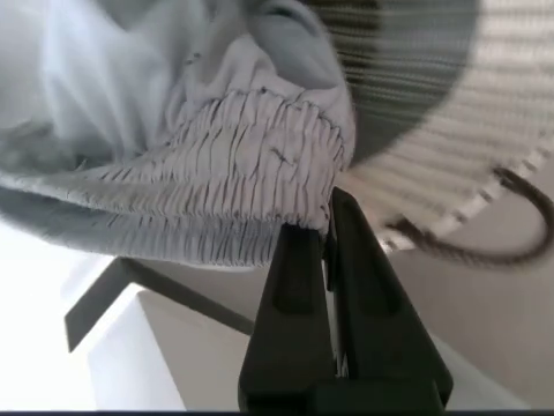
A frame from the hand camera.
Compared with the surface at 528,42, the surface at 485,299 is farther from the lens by 38.2 cm.
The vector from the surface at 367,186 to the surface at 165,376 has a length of 34.1 cm.
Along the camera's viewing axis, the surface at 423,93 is 50.8 cm out.
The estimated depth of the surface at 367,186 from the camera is 35.7 cm.
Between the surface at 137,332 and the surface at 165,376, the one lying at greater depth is the surface at 137,332.
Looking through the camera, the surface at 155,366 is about 48.5 cm away.
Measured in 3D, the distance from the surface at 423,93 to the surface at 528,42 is 13.2 cm.
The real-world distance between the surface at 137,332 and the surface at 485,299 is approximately 72.5 cm.
